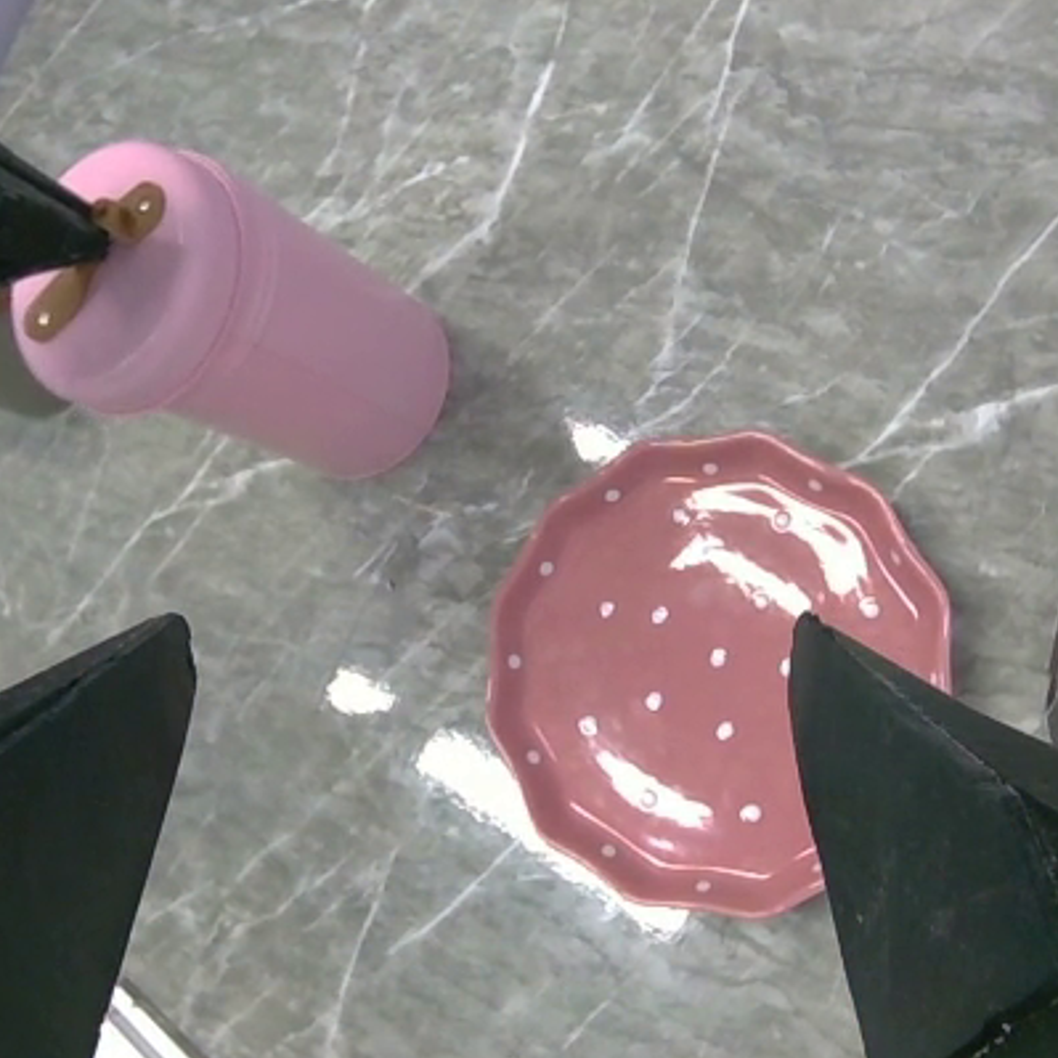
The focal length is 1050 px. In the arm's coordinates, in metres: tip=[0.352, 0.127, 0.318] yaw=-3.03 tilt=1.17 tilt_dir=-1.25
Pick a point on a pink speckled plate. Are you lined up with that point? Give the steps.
Pink speckled plate: at (656, 592)
Spot straight below the gripper: (857, 727)
Offset right in the picture ≈ -0.079 m
Offset up in the picture ≈ 0.058 m
Picture right, in the arm's axes = (cos(yaw), sin(yaw)) = (cos(-3.03), sin(-3.03)) = (-0.994, -0.111)
Picture up, in the arm's axes = (-sin(yaw), cos(yaw)) = (0.111, -0.994)
Move = offset right × picture right + offset up × picture up = -0.079 × (-0.994, -0.111) + 0.058 × (0.111, -0.994) = (0.085, -0.049) m
Goal = tip + move = (0.352, 0.127) + (0.085, -0.049) = (0.437, 0.078) m
Length of the move = √(0.085² + (-0.049)²) = 0.098 m
Lined up (within 0.02 m)? 0.098 ≥ 0.02, so no
